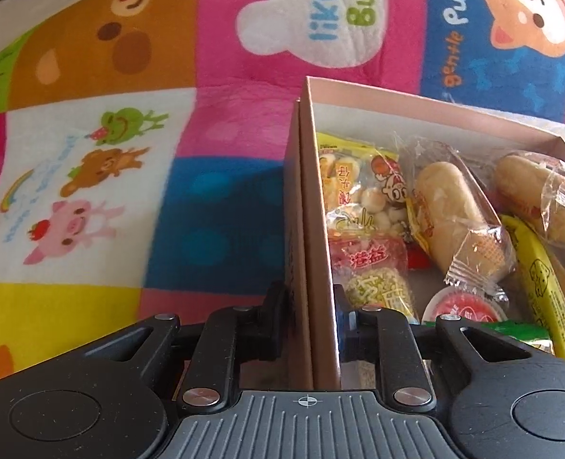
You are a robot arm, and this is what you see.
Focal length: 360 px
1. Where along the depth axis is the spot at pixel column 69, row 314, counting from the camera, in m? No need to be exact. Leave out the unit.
0.16
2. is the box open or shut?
open
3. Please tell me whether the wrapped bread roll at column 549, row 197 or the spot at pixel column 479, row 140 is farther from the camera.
spot at pixel column 479, row 140
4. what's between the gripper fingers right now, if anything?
the side wall of the box
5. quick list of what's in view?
box, packaged snacks, wrapped bread rolls, cartoon blanket, black gripper
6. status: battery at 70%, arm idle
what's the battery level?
70%
